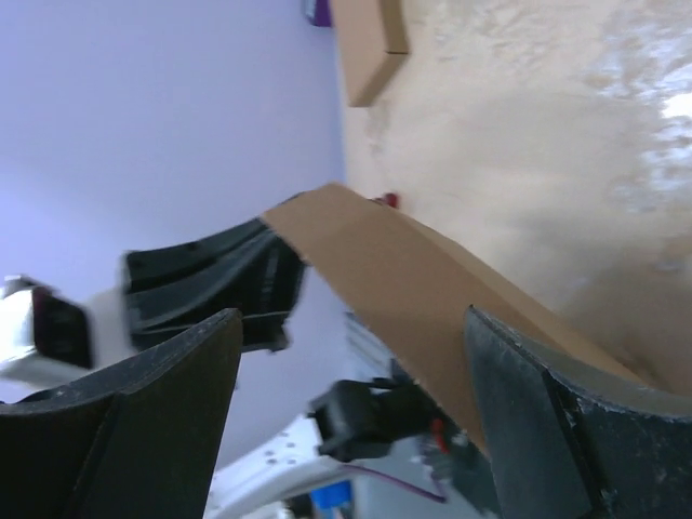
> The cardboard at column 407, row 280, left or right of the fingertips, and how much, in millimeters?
Best guess: 22 mm to the right.
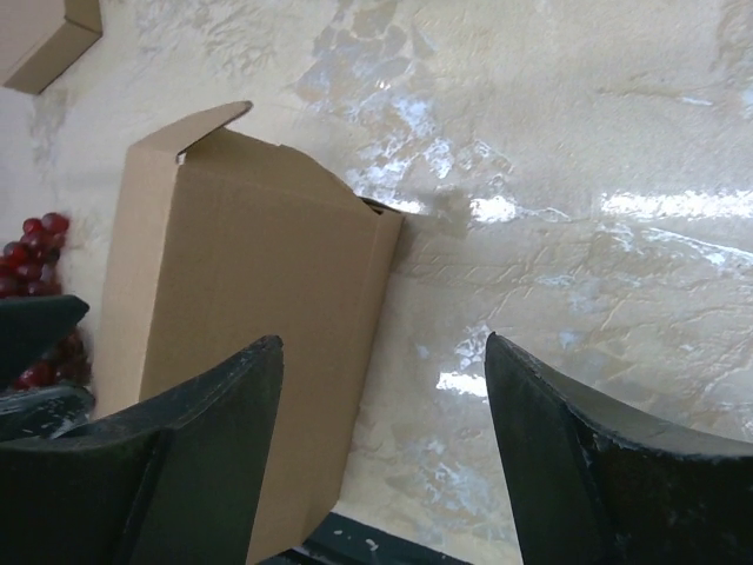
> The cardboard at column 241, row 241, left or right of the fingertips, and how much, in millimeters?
Best guess: 50 mm to the left.
